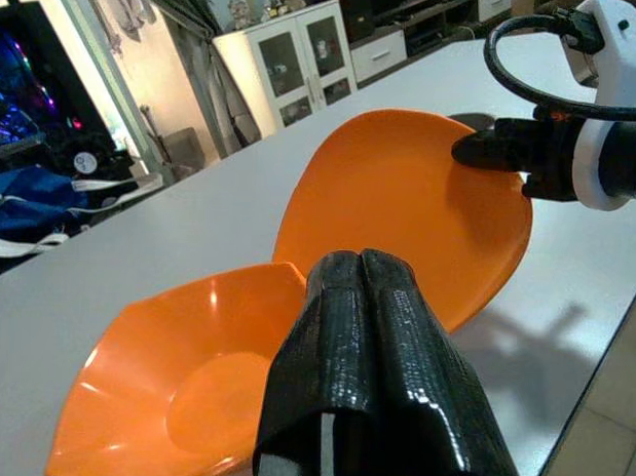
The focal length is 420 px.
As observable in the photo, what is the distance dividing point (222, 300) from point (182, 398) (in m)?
0.09

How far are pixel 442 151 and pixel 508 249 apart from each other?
0.10 metres

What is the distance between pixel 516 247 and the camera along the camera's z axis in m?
0.28

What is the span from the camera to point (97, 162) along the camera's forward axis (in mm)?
967

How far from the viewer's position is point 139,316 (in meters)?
0.36

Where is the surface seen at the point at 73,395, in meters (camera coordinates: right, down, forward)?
(-0.170, 0.110, 0.293)

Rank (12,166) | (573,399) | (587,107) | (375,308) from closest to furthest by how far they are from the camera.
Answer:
(375,308) < (587,107) < (573,399) < (12,166)

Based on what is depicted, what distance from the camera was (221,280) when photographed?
14.79 inches

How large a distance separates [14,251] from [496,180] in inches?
31.37

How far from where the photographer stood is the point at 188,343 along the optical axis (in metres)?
0.36

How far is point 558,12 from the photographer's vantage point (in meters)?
0.22

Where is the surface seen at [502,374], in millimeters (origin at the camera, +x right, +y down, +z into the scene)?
(126, 93, 281)

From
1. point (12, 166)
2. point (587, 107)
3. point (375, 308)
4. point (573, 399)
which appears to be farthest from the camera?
point (12, 166)

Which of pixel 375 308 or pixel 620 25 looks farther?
pixel 620 25

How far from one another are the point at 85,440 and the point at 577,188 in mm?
343

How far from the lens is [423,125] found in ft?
1.14

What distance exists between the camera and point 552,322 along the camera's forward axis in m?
0.30

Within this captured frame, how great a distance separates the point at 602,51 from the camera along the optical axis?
21.8cm

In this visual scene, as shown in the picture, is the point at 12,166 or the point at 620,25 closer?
the point at 620,25

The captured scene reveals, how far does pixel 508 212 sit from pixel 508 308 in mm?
79

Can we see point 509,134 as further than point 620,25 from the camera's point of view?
Yes

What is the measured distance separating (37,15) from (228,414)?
1099 mm

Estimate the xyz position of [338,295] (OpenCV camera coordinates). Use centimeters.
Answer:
(0.4, 1.0, 7.3)
